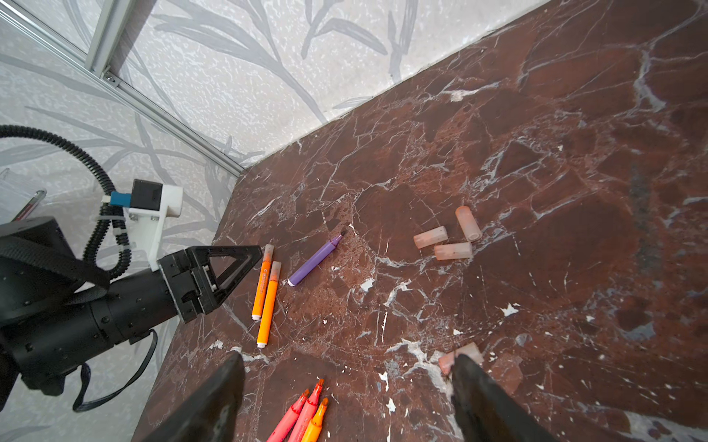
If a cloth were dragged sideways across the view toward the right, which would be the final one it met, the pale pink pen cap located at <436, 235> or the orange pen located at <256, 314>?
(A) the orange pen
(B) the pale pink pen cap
B
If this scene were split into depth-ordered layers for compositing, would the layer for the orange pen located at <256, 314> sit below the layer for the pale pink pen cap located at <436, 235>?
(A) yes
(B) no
A
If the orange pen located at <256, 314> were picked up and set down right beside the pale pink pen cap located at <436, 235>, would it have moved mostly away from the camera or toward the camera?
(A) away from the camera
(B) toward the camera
B
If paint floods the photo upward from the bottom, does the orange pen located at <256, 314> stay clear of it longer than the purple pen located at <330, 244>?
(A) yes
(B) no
B
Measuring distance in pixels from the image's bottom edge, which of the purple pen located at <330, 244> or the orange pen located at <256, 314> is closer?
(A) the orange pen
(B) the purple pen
A
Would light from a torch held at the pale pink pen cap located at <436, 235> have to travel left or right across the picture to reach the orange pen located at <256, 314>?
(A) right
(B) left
B
